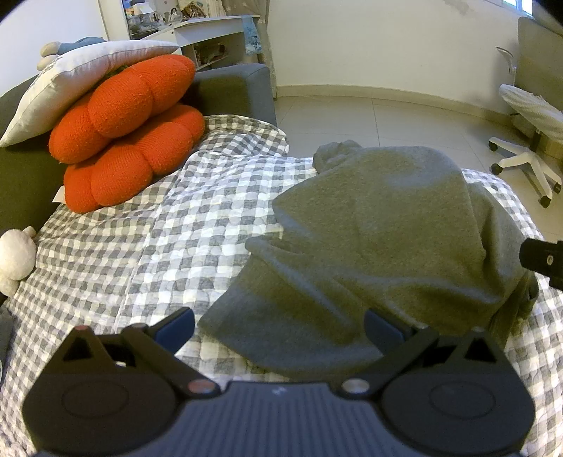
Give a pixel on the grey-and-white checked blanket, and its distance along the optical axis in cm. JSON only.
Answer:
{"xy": [140, 246], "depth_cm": 38.0}

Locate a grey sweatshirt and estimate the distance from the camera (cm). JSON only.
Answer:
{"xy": [384, 239], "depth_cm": 24.5}

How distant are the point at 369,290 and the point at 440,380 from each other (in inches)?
6.93

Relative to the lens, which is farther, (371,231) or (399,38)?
(399,38)

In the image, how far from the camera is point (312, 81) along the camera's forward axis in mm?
1711

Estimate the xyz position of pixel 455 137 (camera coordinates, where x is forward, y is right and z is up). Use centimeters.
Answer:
(123.9, 108.2, 68.1)

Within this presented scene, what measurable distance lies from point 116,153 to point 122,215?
0.394ft

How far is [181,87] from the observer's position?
15.90 inches

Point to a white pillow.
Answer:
(70, 81)

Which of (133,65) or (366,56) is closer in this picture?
(133,65)

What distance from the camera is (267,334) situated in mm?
234

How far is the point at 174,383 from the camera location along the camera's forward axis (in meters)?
0.060

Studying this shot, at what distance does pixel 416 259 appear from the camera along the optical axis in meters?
0.231

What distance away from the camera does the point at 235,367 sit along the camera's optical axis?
0.776 feet

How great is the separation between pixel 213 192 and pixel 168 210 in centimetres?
8.1

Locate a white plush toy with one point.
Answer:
[13, 256]

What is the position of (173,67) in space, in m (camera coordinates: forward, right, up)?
(0.380, -0.195, 0.339)

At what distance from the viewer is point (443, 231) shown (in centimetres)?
22.1

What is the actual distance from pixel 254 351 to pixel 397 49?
2050mm

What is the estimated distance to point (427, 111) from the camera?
1503 millimetres

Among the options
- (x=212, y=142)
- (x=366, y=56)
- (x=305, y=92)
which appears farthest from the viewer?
(x=305, y=92)
